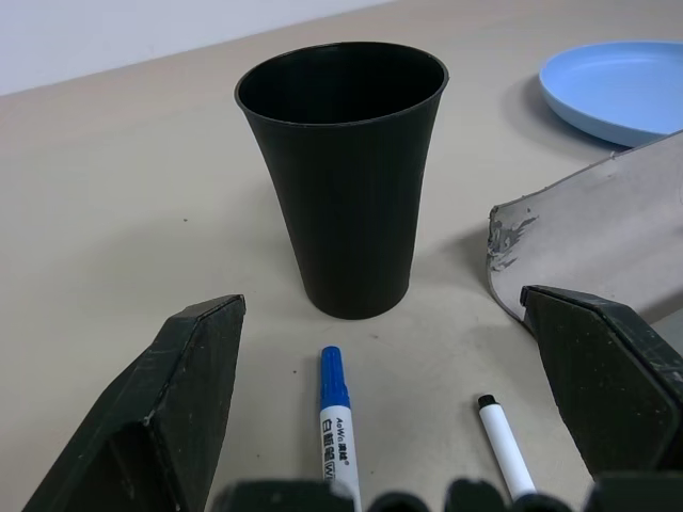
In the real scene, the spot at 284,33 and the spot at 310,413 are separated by fifty-two centimetres, point to point.
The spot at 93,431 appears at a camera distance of six centimetres.
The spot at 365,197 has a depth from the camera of sixteen centimetres.
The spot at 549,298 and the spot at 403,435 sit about nine centimetres from each other.
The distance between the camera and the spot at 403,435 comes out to sixteen centimetres.
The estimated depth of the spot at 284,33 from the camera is fifty-four centimetres.
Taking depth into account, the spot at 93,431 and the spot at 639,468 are eight centimetres apart.
